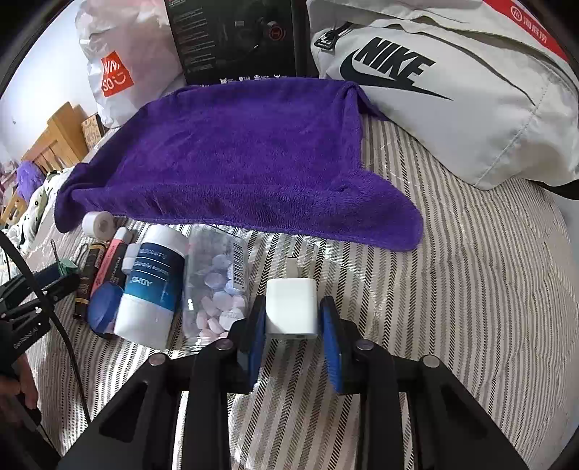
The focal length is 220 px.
From the camera, how far is the white charger plug @ (291, 311)? (Unit: inches) Just the number.
Answer:
4.0
Say the depth of the grey Nike bag @ (452, 87). (Unit: inches) Just the number.
Answer:
4.6
Which of these is closer to the viewer: the spot at pixel (134, 148) or the blue-and-white bottle @ (154, 286)?
Answer:
blue-and-white bottle @ (154, 286)
Let me check the distance from the white charger plug @ (291, 311) to the grey Nike bag @ (452, 87). (Unit: inches) Just the number.
Answer:
8.5
depth check: the spot at pixel (245, 106) vs the spot at pixel (371, 99), which is farther
Answer:
spot at pixel (245, 106)
